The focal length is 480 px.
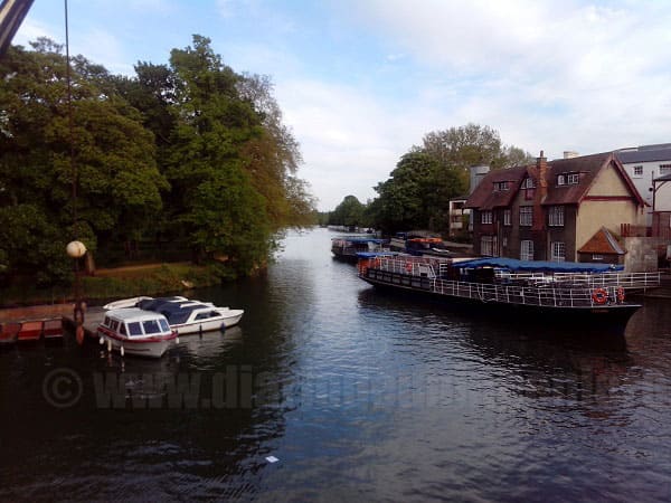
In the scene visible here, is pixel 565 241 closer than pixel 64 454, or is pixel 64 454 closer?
pixel 64 454

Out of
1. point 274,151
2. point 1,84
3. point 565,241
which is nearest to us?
point 1,84

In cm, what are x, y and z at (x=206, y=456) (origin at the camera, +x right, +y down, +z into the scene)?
(-481, 765, 1797)

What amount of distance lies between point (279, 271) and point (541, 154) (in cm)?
4055

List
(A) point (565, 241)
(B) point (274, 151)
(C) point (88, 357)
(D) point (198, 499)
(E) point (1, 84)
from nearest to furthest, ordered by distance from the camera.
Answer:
(D) point (198, 499)
(C) point (88, 357)
(E) point (1, 84)
(A) point (565, 241)
(B) point (274, 151)

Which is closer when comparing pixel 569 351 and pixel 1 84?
pixel 569 351

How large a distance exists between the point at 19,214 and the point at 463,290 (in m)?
38.4

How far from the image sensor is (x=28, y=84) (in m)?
40.0

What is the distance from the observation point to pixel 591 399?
23.5 m

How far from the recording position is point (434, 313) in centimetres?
4344

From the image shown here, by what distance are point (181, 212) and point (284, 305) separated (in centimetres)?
2387

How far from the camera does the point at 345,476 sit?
16531mm

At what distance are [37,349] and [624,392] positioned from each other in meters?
34.6

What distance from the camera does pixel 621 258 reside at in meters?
49.6

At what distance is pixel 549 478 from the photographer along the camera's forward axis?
1656 centimetres

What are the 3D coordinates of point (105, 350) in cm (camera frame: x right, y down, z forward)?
(-1473, 634, 3089)

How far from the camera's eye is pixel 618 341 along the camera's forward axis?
33625 millimetres

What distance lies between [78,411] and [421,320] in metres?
26.8

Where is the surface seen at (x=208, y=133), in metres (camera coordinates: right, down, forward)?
(-14.96, -13.91, 56.81)

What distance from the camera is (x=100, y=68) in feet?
194

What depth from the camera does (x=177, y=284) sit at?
2159 inches

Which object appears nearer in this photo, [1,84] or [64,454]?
[64,454]

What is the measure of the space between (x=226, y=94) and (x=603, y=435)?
55.7 metres
